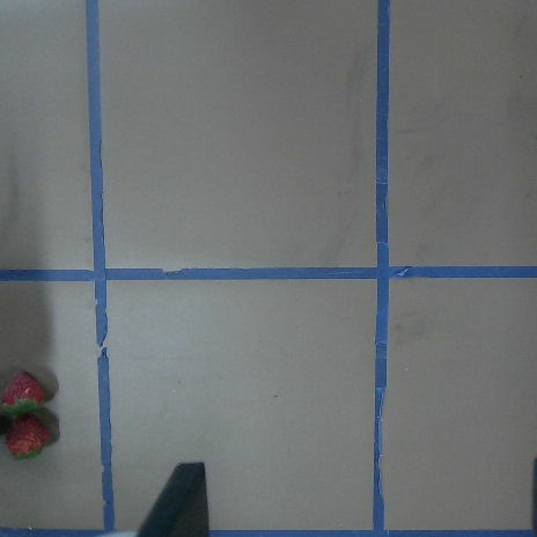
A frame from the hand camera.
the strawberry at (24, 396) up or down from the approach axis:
Down.
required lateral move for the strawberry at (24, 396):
Left.
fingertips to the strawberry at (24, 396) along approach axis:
28 cm.
